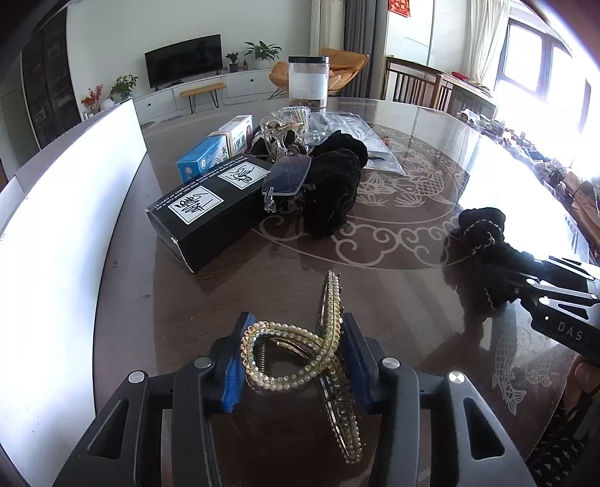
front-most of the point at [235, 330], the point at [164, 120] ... the point at [235, 330]
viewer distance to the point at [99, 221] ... 15.2 centimeters
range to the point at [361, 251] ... 16.7 centimeters
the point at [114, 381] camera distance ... 9.9 centimeters
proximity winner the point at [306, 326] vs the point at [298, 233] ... the point at [306, 326]
